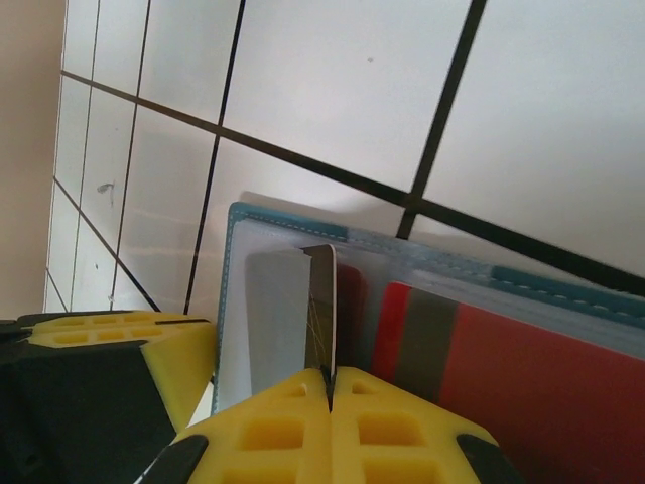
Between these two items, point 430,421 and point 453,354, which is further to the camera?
point 453,354

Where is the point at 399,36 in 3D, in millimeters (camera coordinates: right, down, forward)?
(20, -53, 100)

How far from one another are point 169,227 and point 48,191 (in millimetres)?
333

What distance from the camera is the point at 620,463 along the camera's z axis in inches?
2.63

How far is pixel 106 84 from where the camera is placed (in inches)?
10.73

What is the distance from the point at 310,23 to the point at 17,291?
1.700ft

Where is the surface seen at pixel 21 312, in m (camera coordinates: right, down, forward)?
(-0.371, 0.081, 0.487)

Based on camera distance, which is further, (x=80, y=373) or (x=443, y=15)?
(x=80, y=373)

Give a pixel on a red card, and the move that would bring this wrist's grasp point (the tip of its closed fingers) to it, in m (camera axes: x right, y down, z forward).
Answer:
(524,383), offset (0.038, -0.007, -0.016)

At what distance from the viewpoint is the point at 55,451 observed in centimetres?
11.6

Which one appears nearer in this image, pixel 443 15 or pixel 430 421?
pixel 430 421

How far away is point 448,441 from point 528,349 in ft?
0.094

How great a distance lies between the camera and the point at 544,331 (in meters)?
0.075

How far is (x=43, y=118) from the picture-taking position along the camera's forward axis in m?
0.409

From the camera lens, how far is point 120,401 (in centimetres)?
12.5

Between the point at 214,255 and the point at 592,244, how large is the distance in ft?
0.442

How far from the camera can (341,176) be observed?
0.115 metres

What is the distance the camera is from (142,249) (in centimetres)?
22.5
